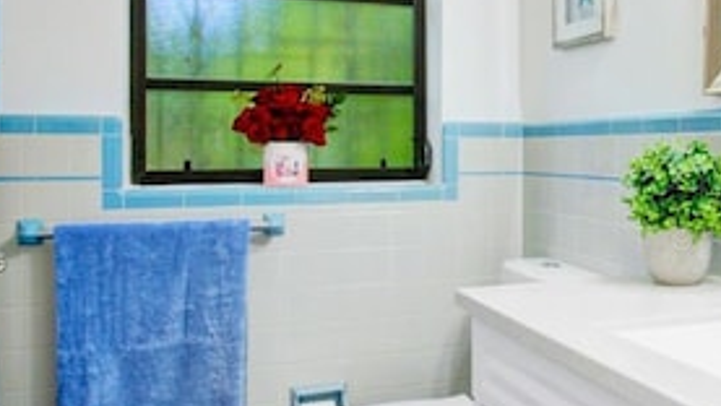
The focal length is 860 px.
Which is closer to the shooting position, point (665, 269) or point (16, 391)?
point (665, 269)

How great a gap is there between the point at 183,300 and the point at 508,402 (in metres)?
1.13

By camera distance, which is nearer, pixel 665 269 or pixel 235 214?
pixel 665 269

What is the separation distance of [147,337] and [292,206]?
498 mm

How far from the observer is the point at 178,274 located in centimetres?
227

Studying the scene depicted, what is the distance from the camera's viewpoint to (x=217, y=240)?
230 centimetres

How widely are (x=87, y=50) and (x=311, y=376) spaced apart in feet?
3.28

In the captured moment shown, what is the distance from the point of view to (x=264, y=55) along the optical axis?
8.46 feet

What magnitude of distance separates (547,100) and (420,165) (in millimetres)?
458

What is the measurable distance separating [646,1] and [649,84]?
0.60ft

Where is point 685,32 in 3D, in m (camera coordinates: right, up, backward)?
(0.67, 0.35, -1.73)

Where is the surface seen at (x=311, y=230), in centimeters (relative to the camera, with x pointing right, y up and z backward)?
(-13, -8, -242)

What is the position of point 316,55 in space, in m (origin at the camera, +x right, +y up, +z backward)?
(-0.12, 0.42, -2.61)

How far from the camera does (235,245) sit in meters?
2.30

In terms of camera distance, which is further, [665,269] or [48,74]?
[48,74]

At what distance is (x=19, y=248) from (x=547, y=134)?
4.49 feet

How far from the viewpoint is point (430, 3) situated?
2.61 metres

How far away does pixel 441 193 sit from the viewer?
98.3 inches

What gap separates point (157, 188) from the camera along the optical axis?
235 cm

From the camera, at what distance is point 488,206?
2525 millimetres

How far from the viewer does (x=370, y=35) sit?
2.64 metres
